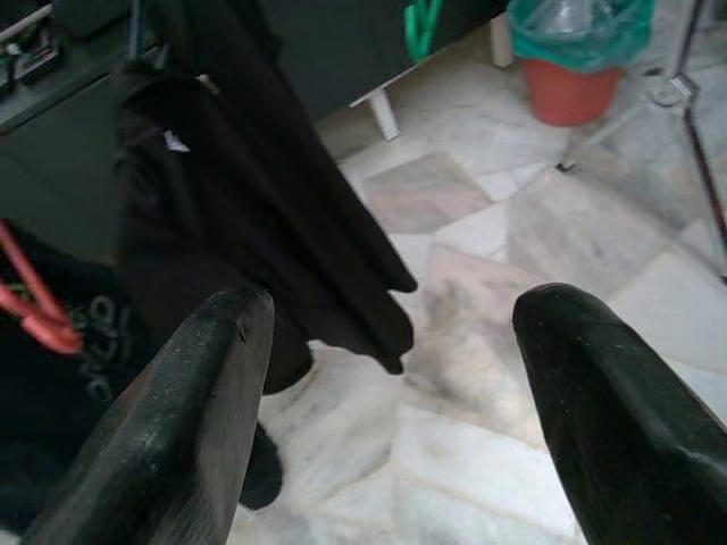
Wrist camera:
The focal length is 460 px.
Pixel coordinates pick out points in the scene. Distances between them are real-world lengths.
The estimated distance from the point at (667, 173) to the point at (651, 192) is 2.2 in.
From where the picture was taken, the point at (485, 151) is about 41.3 in away.
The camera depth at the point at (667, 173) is 35.1 in.
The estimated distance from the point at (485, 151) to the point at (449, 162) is 3.4 in.
